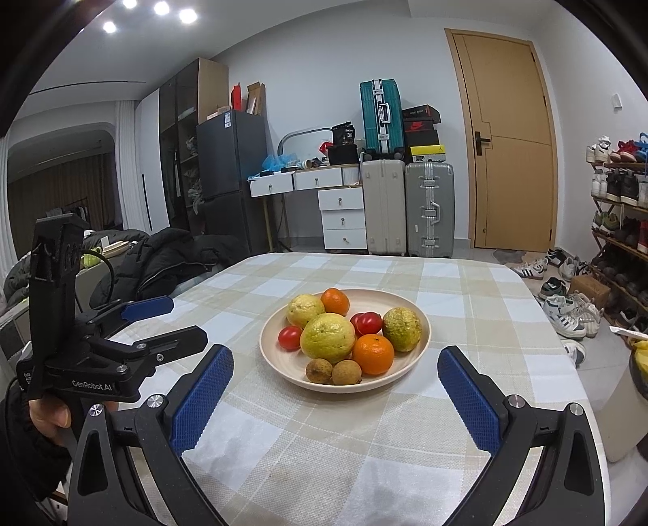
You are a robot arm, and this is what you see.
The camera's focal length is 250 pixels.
How much distance separates the camera from pixel column 430, row 433?
6.4 in
camera to pixel column 248, row 269 longer than camera to pixel column 280, row 291? Yes or no?
Yes
Is pixel column 523, row 164 more in the foreground than pixel column 471, row 308? Yes or no?
No
Tell me the distance from the viewpoint to pixel column 287, row 216.
92.1 in
So how far away from us is pixel column 517, row 225 in this picture?
70.9 in
